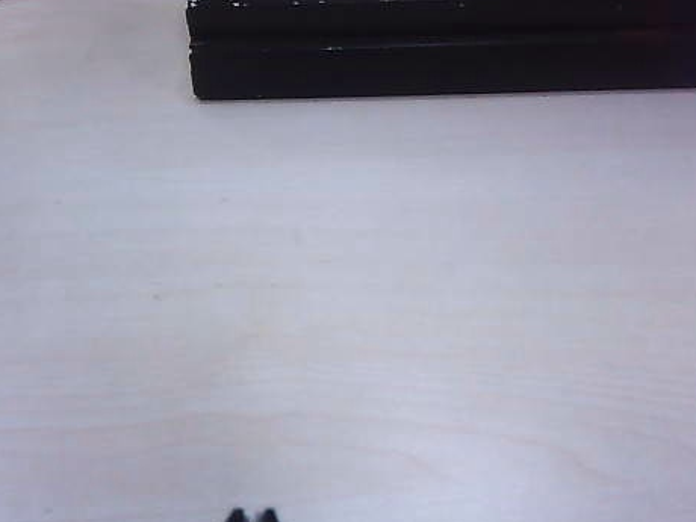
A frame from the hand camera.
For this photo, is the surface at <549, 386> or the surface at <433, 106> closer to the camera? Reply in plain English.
The surface at <549, 386> sits closer.
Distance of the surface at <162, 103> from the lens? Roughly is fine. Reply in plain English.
Depth: 36 centimeters.
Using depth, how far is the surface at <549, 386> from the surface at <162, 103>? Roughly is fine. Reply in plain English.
It's about 24 centimeters.
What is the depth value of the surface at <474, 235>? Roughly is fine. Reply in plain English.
The surface at <474, 235> sits about 29 centimeters away.
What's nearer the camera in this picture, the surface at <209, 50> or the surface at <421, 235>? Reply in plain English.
It's the surface at <421, 235>.
